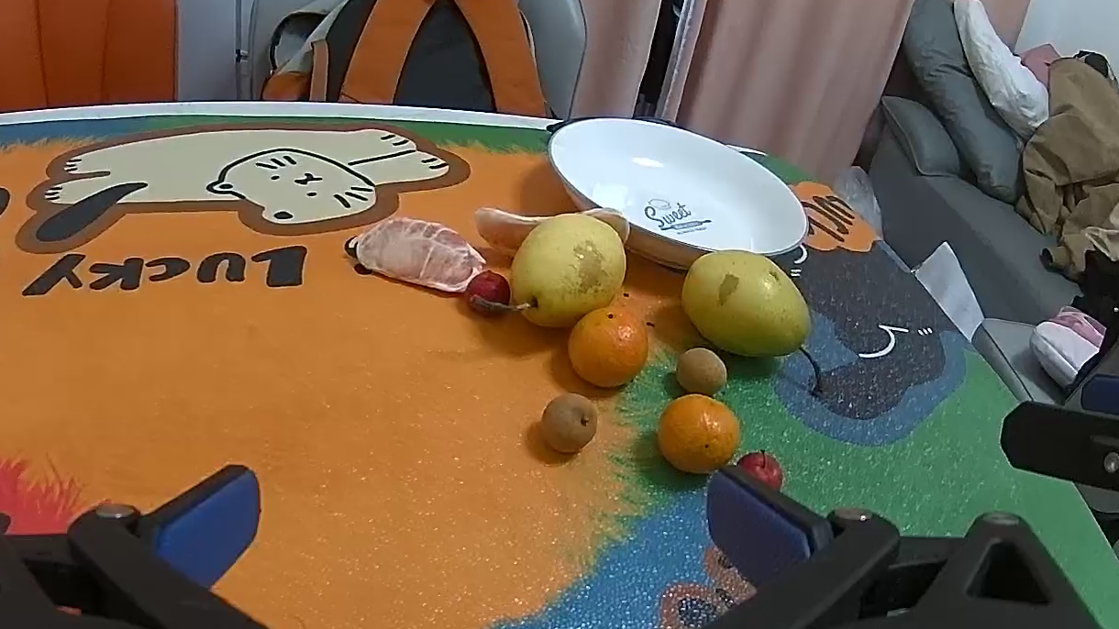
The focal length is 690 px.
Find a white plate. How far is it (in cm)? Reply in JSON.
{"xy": [693, 195], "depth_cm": 54.8}
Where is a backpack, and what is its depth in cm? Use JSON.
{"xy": [408, 42], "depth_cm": 81.8}
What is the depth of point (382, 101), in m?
0.79
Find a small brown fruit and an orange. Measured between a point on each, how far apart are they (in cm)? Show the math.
Small brown fruit: at (571, 419), depth ~ 31.2 cm
Orange: at (699, 432), depth ~ 30.7 cm
Gap across the image ~ 6.1 cm
Depth gap = 31.2 - 30.7 = 0.5 cm
Total distance = sqrt(gap across the image**2 + depth gap**2) = sqrt(6.1**2 + 0.5**2) = 6.1 cm
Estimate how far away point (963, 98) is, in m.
1.66
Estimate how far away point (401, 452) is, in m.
0.31
